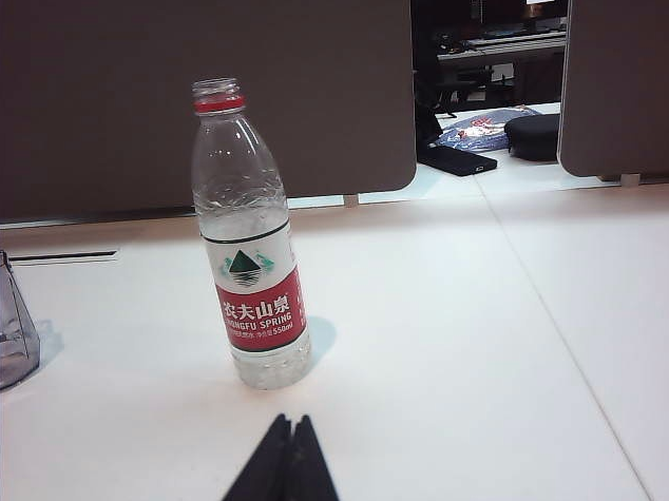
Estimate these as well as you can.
depth from camera for the spot at pixel (316, 419)
[mm] A rough figure will do. Just the number.
340
Check if the spot at pixel (442, 385) is closer to camera than the spot at pixel (99, 39). Return a boolean.
true
Is the distance from the camera to the spot at pixel (232, 193) smaller than the distance from the camera to the spot at pixel (549, 143)? Return a boolean.
true
Of the spot at pixel (121, 308) and the spot at pixel (624, 418), which has the smaller depth?
spot at pixel (624, 418)
